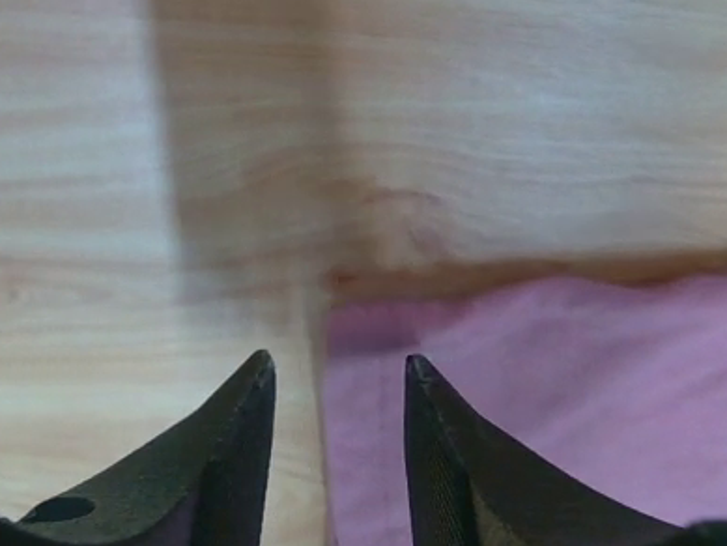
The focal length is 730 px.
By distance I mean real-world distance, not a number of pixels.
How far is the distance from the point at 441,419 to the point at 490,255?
0.053 meters

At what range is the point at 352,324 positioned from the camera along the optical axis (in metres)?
0.157

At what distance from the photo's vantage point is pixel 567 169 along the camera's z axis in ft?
0.463

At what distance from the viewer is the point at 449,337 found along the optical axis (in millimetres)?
161

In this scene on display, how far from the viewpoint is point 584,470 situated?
0.638 ft

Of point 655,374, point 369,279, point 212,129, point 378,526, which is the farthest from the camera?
point 378,526

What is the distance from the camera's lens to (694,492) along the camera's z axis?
0.668ft

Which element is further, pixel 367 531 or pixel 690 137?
pixel 367 531

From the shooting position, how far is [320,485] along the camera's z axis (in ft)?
0.625

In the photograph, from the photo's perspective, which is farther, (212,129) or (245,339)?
(245,339)

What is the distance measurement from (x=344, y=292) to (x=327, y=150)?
1.30 inches

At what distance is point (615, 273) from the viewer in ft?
0.513

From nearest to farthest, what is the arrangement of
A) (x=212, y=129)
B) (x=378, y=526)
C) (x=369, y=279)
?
(x=212, y=129) → (x=369, y=279) → (x=378, y=526)

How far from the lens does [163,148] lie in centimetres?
13.2

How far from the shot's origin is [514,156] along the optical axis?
13.9 centimetres

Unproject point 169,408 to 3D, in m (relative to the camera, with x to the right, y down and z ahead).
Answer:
(-0.046, 0.032, 0.170)

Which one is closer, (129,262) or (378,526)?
(129,262)

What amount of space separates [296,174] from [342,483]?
0.090 metres

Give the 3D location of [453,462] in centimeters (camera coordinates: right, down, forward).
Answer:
(1.1, 2.4, 9.1)

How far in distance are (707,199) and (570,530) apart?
10.1 cm

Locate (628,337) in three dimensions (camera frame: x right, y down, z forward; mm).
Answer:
(60, 15, 167)

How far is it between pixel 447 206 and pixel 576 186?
2.5 cm

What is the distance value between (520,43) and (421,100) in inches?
0.76
